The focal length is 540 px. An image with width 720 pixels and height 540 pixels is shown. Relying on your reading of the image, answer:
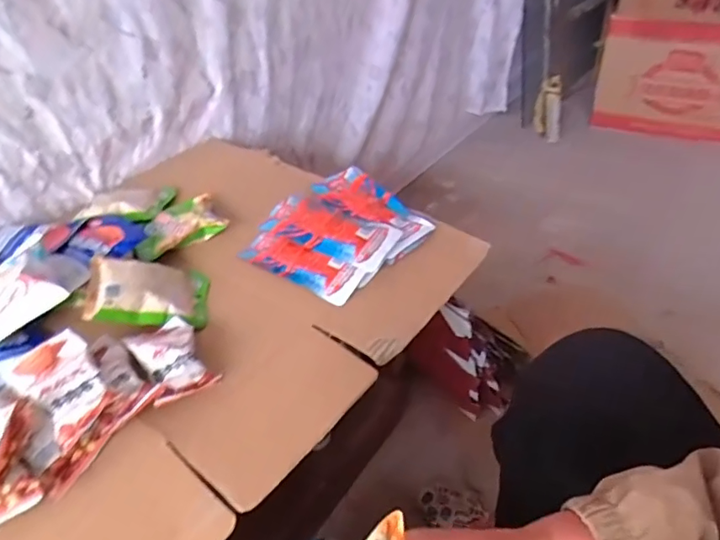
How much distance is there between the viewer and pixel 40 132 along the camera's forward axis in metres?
0.839

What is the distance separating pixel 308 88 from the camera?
1.259 metres

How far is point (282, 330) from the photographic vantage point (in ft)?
2.239

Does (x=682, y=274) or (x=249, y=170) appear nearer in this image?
(x=249, y=170)

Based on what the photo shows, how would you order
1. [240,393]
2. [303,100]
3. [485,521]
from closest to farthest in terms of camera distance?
[240,393] < [485,521] < [303,100]

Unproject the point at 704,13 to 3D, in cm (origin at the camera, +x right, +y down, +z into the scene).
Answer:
(96.5, -72.0, 152.8)

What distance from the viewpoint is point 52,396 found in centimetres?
53.1

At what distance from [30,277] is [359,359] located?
405mm

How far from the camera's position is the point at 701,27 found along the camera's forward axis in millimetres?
1537

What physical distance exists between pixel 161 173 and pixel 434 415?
2.298 ft

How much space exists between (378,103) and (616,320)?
0.910 metres

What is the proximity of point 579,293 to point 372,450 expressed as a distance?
815 mm

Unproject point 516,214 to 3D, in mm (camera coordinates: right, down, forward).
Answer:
(508, -179, 1768)

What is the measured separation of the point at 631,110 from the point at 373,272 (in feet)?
4.634

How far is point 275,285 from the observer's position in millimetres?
752

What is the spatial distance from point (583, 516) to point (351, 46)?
119.7 cm

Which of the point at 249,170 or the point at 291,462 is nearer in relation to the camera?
the point at 291,462

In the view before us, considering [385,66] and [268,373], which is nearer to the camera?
[268,373]

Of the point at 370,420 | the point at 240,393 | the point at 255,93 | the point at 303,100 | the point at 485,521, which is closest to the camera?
the point at 240,393

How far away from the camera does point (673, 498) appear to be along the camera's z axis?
0.337 metres

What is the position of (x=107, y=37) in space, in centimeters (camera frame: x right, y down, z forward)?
(-40.7, -37.4, 86.6)

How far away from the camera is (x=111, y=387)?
55.1 cm

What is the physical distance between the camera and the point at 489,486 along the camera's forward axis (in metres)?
1.004
